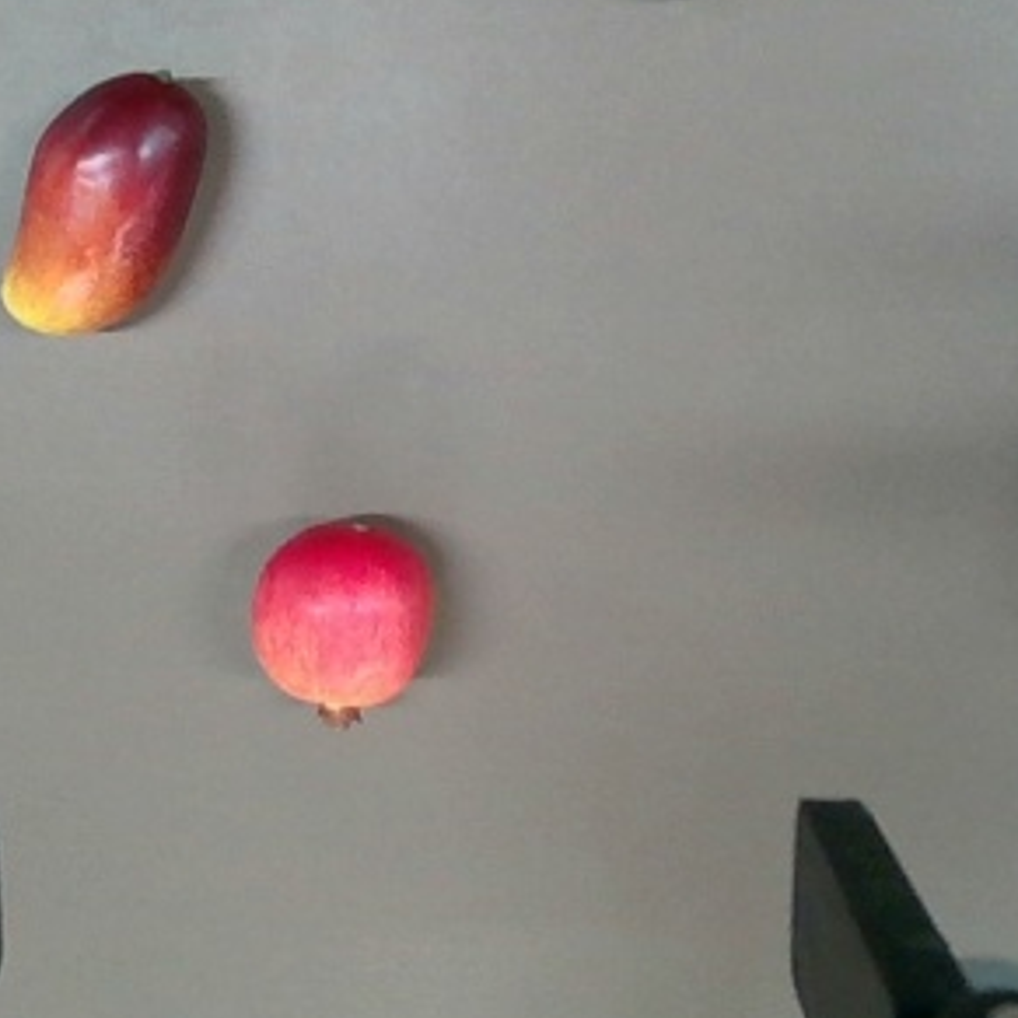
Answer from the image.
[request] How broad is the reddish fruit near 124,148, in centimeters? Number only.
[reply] 7
